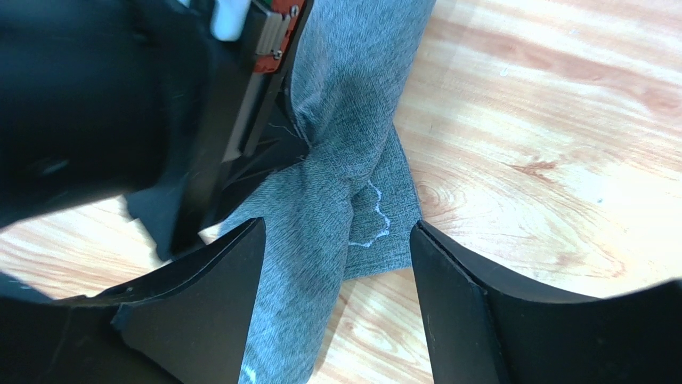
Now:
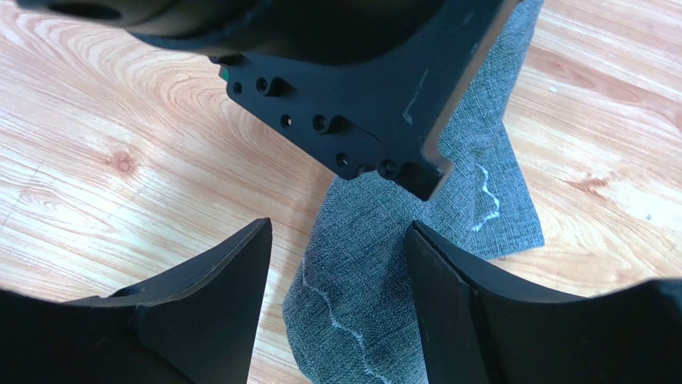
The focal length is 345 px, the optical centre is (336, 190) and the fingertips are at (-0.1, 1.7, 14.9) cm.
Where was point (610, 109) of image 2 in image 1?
[566, 90]
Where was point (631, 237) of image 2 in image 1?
[577, 220]
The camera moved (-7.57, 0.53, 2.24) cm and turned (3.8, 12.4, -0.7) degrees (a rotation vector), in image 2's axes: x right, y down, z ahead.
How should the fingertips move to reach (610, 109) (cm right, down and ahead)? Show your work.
In image 1: (566, 90)
Lens distortion: small
With the camera's turn undone = (566, 90) rotated by (-3.8, -12.4, 0.7) degrees = (469, 126)
Parallax in x = 469 − 610 = -141 px
Pixels from centre = 469 − 336 = 133 px
Depth = (focal length × move right − pixels from centre × move ahead) ÷ parallax = (345 × (-7.57) − 133 × 2.24) ÷ (-141) = (-2611.65 − 297.92) ÷ (-141) = -2909.57 ÷ (-141) = 20.6 cm
Right of the camera ≈ 16.6 cm
Down from the camera ≈ -4.9 cm
From the fingertips = (right, down, depth) − fingertips = (16.6, -4.9, 20.6) − (-0.1, 1.7, 14.9) = (16.7, -6.6, 5.7) cm
Would the fingertips close on that exact spot? no
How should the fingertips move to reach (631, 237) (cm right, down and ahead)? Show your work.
In image 1: (577, 220)
Lens distortion: small
With the camera's turn undone = (577, 220) rotated by (-3.8, -12.4, 0.7) degrees = (480, 241)
Parallax in x = 480 − 631 = -151 px
Pixels from centre = 480 − 336 = 144 px
Depth = (focal length × move right − pixels from centre × move ahead) ÷ parallax = (345 × (-7.57) − 144 × 2.24) ÷ (-151) = (-2611.65 − 322.56) ÷ (-151) = -2934.21 ÷ (-151) = 19.4 cm
Right of the camera ≈ 16.8 cm
Down from the camera ≈ 2.7 cm
From the fingertips = (right, down, depth) − fingertips = (16.8, 2.7, 19.4) − (-0.1, 1.7, 14.9) = (16.9, 1.0, 4.5) cm
Would the fingertips close on that exact spot? no
